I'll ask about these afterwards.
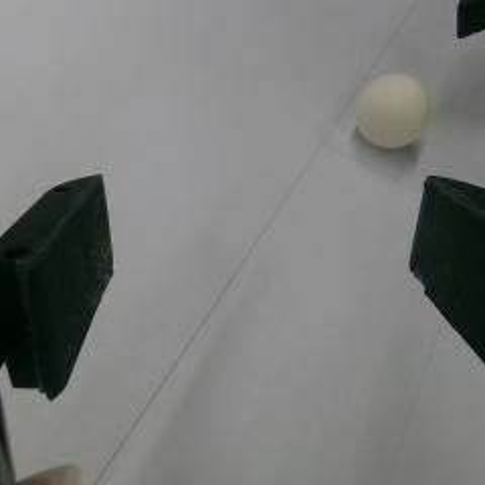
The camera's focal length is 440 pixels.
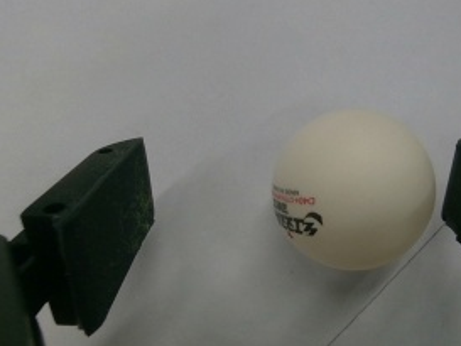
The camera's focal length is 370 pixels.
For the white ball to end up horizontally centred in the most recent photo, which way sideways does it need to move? Left
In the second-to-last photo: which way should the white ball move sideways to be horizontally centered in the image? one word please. Left
